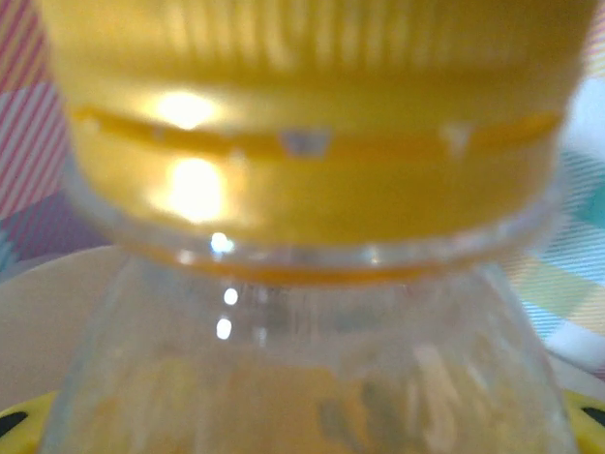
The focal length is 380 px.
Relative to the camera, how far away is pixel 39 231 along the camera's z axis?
31.3 cm

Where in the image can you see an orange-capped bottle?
(305, 138)

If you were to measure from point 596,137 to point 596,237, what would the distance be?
147 mm

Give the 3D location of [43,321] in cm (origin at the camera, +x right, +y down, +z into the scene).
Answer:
(-21.5, 7.8, 30.9)

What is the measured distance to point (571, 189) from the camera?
479mm

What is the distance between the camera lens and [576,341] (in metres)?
0.619

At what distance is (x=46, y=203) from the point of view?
0.308 meters

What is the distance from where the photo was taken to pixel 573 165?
0.462 meters

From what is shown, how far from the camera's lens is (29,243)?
310 millimetres

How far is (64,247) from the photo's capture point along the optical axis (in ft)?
1.119

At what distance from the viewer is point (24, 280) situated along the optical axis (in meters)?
0.288

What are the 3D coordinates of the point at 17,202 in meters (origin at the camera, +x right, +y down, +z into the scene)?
(-0.219, -0.019, 0.287)
